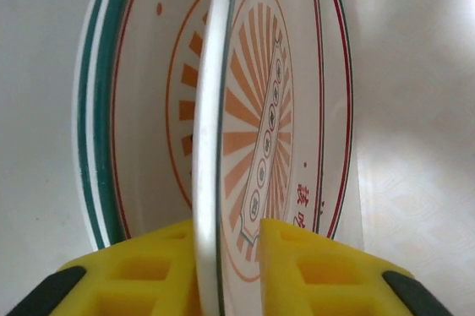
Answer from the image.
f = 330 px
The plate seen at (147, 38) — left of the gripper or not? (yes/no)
Yes.
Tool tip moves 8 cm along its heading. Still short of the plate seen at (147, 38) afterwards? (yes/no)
No.
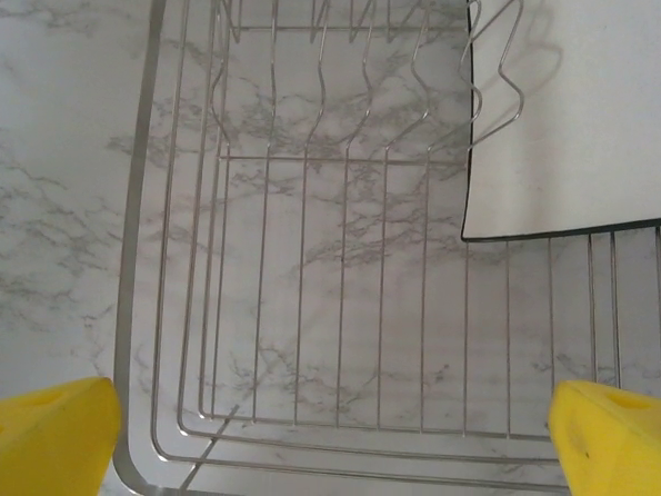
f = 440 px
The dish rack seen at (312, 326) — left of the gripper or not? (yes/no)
Yes.
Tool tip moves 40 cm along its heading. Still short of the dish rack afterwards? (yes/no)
No.
